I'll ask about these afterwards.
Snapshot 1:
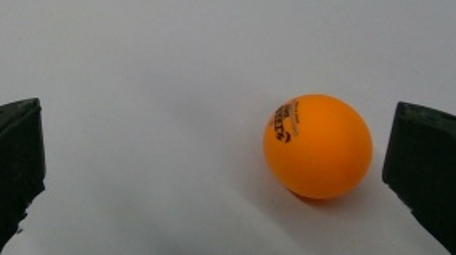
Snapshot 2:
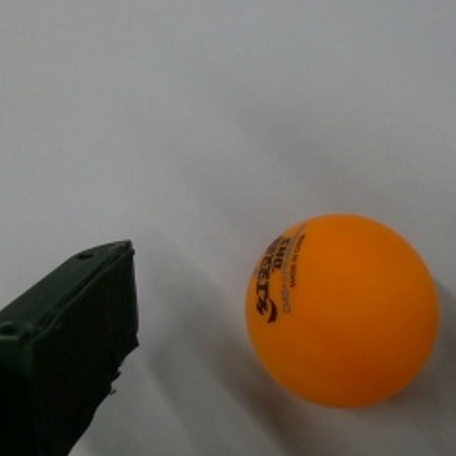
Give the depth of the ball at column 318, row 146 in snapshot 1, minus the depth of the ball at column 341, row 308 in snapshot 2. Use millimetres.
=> 48 mm
